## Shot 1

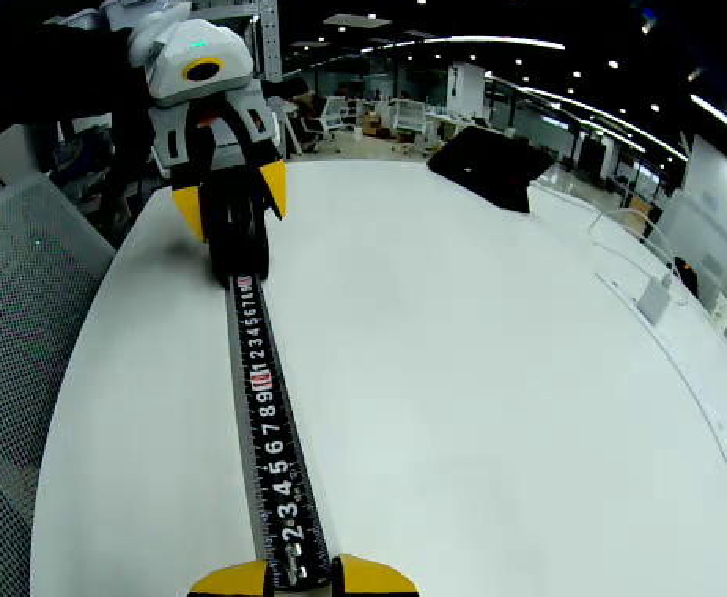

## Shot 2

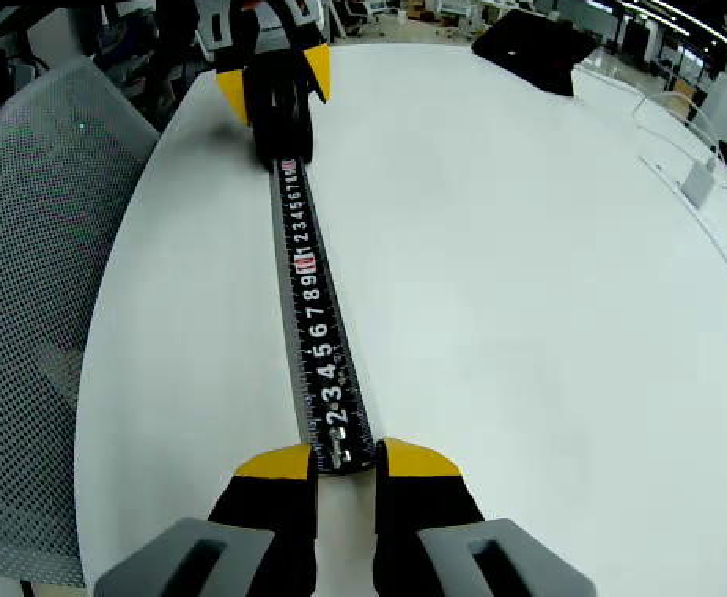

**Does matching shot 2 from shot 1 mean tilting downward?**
Yes.

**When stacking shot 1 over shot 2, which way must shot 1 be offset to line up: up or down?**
Up.

